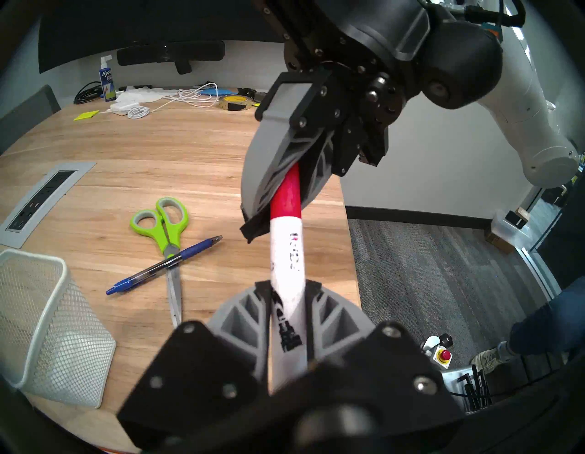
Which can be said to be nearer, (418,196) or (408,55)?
(408,55)

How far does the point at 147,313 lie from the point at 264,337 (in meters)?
0.199

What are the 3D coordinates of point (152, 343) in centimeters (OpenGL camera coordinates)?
(-13.1, -11.2, -18.9)

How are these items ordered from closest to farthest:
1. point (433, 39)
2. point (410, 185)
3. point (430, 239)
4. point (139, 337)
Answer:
point (433, 39) → point (139, 337) → point (410, 185) → point (430, 239)

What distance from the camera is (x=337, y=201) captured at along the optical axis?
0.385 m

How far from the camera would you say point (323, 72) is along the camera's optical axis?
0.327 feet

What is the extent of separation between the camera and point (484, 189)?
1352 mm

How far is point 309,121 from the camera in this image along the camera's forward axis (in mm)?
103

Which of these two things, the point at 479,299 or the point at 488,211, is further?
the point at 488,211

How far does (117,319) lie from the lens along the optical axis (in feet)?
0.651

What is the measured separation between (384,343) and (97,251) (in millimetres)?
337

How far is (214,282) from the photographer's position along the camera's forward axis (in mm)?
246

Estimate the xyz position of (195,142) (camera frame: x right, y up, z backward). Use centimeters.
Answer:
(-22.7, 19.7, -50.4)

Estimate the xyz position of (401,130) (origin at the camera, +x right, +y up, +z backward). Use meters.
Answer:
(0.583, 0.500, -1.110)

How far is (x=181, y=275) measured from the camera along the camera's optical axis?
0.811 ft

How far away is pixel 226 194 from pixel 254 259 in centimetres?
14.4

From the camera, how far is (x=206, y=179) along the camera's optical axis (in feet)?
1.291

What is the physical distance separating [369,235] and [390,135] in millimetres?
613

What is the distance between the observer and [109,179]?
14.56 inches

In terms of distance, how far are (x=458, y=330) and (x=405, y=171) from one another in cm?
91.5

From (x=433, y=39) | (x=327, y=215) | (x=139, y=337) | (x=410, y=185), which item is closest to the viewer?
(x=433, y=39)

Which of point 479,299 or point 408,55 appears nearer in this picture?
point 408,55

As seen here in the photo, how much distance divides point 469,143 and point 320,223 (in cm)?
135.2
